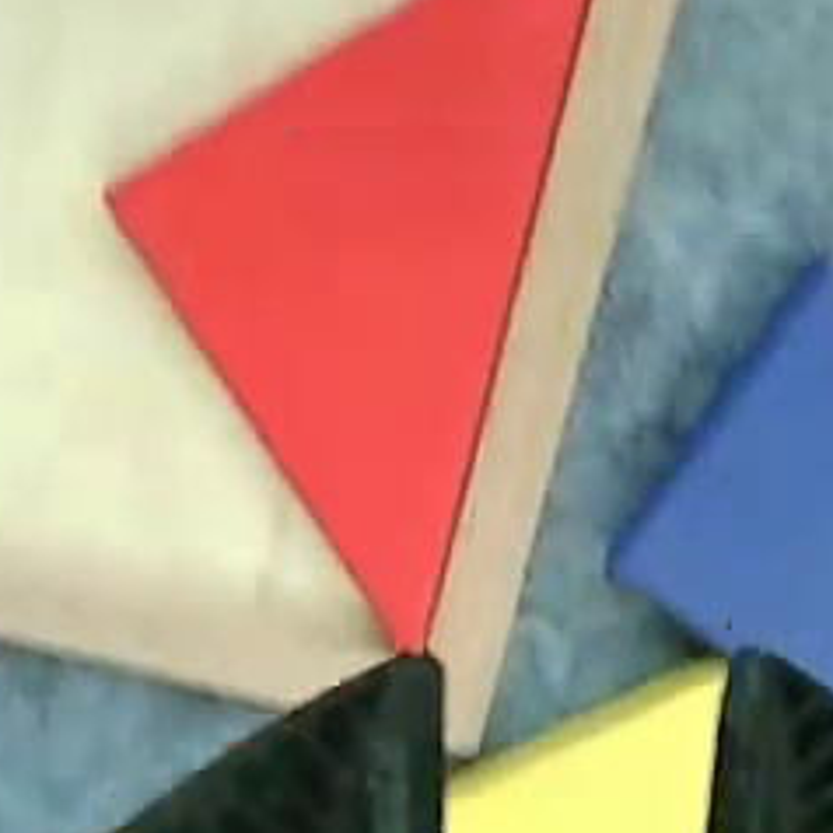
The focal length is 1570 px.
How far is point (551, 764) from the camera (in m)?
0.19
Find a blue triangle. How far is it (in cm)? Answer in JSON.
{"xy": [761, 544], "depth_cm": 18.5}
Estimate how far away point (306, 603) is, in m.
0.20
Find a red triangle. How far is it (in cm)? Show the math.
Location: (334, 239)
Opposite edges: (136, 174), (519, 272)
Apparent size = √((519 - 136)² + (272 - 174)²) = 395 px
Real size ≈ 4.6 cm
Distance from the camera = focal length · real size / apparent size = 1570 · 4.6 / 395 = 18.3 cm
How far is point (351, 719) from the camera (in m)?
0.11
